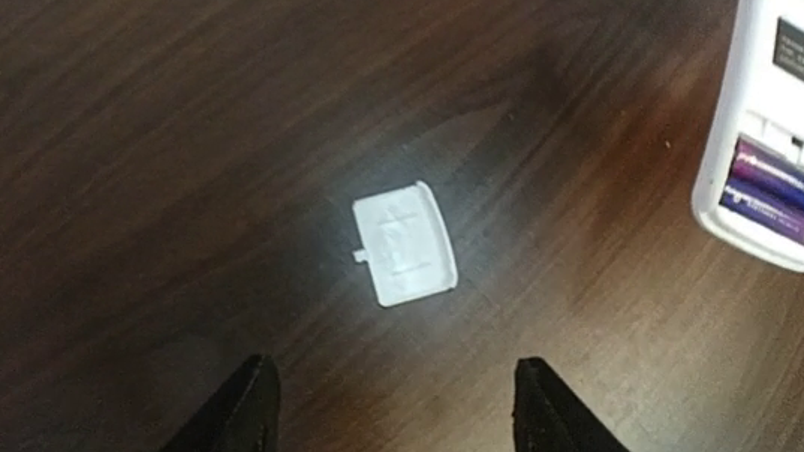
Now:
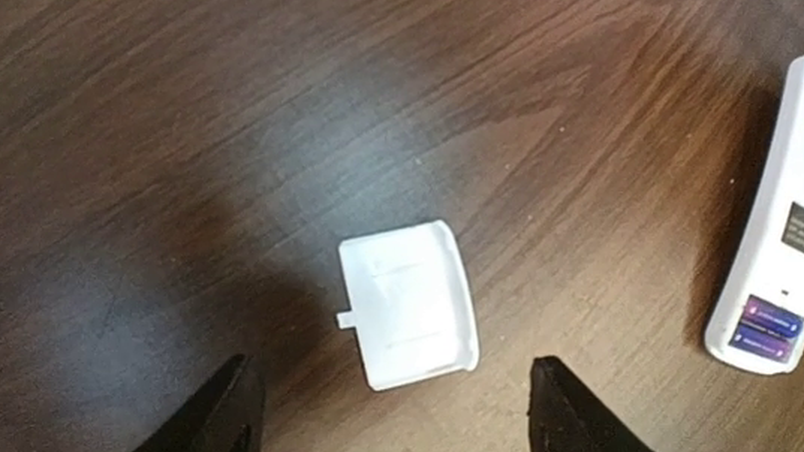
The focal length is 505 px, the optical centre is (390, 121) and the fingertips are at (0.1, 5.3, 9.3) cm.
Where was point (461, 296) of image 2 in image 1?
[441, 234]
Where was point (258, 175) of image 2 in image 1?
[297, 164]
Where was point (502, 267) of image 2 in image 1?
[473, 216]
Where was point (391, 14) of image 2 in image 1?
[381, 51]
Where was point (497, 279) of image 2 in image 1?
[470, 224]
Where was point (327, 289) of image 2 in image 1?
[346, 235]
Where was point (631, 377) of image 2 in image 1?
[591, 302]
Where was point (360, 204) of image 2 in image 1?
[367, 177]
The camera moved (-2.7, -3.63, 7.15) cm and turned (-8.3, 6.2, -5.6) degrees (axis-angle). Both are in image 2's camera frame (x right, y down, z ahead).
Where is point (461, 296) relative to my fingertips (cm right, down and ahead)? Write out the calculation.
Same point in image 1: (441, 234)
Lens distortion: small
Without the rotation = (441, 234) rotated by (8.3, -6.2, 5.6) degrees = (378, 160)
Parallax in y = 160 - 296 = -136 px
Pixels from centre = 160 - 121 = 39 px
Depth = (focal length * move down - pixels from centre * move ahead) / parallax = (505 * (-3.63) - 39 * 7.15) / (-136) = (-1833.15 - 278.85) / (-136) = -2112 / (-136) = 15.5 cm
Right of the camera ~ 2.3 cm
Down from the camera ~ 5.6 cm
Offset = (right, down, depth) - fingertips = (2.3, 5.6, 15.5) - (0.1, 5.3, 9.3) = (2.2, 0.3, 6.2) cm
Between the fingers? no
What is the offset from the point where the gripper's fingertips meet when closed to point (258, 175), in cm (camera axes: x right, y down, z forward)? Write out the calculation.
Same point in image 1: (297, 164)
Lens distortion: small
Without the rotation = (297, 164) rotated by (8.3, -6.2, 5.6) degrees = (239, 79)
Parallax in y = 79 - 175 = -96 px
Pixels from centre = 79 - 121 = -42 px
Depth = (focal length * move down - pixels from centre * move ahead) / parallax = (505 * (-3.63) - (-42) * 7.15) / (-96) = (-1833.15 - (-300.3)) / (-96) = -1532.85 / (-96) = 16.0 cm
Right of the camera ~ -4.3 cm
Down from the camera ~ 1.8 cm
Offset = (right, down, depth) - fingertips = (-4.3, 1.8, 16.0) - (0.1, 5.3, 9.3) = (-4.4, -3.5, 6.7) cm
Between the fingers? no
